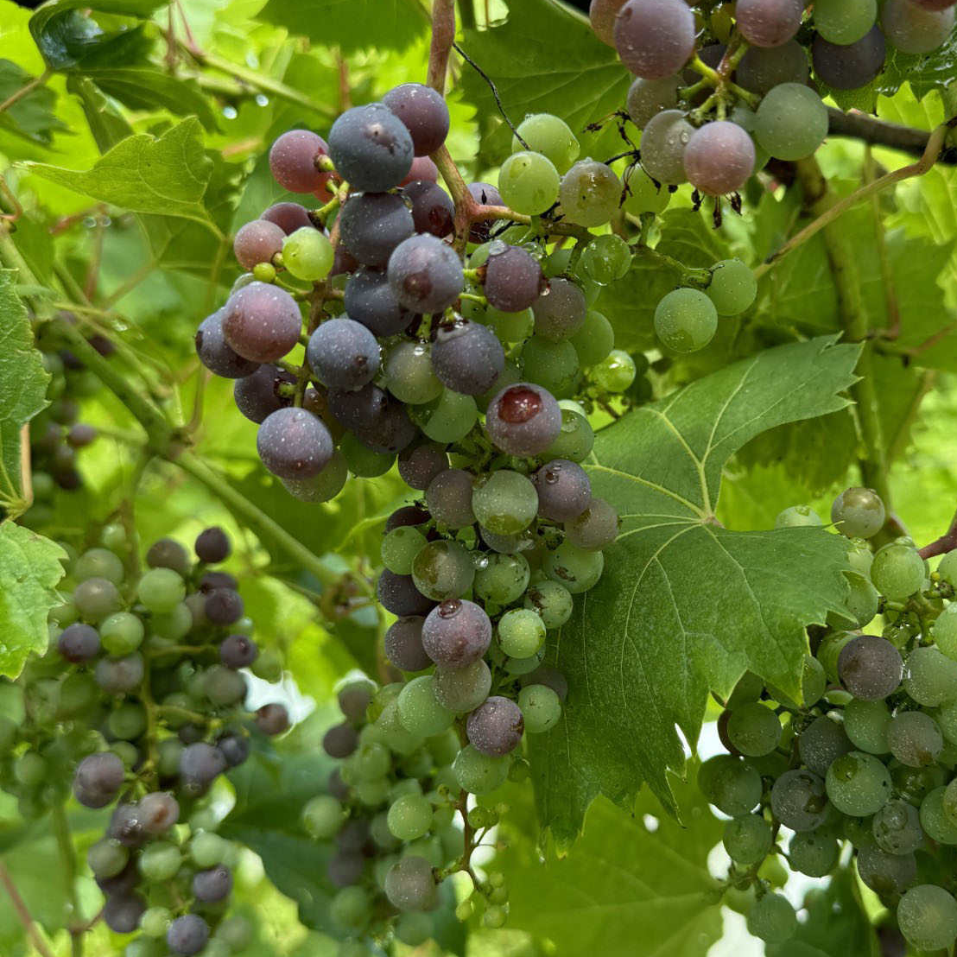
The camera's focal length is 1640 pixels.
### Kindly provide the distance between the purple grape at column 370, row 148 and the green leaf at column 687, row 580. Use cm.
Looks like 13 cm.

### I'd like to know which is nearer the camera: the green leaf at column 687, row 580 or the purple grape at column 370, row 148.
The purple grape is closer.

